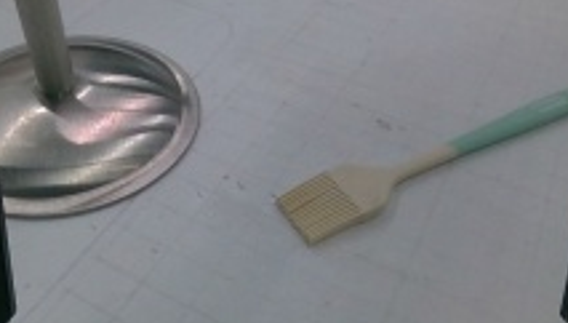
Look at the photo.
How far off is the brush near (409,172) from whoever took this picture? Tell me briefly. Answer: Seen from the camera, the brush near (409,172) lies at a depth of 295 millimeters.
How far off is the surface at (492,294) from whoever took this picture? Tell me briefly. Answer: Seen from the camera, the surface at (492,294) lies at a depth of 251 millimeters.
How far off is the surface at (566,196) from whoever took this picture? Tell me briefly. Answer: Seen from the camera, the surface at (566,196) lies at a depth of 297 millimeters.
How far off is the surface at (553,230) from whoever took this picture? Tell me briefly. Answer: Seen from the camera, the surface at (553,230) lies at a depth of 280 millimeters.
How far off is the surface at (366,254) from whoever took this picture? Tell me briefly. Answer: Seen from the camera, the surface at (366,254) lies at a depth of 260 millimeters.
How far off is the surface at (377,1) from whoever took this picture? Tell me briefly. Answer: Seen from the camera, the surface at (377,1) lies at a depth of 421 millimeters.
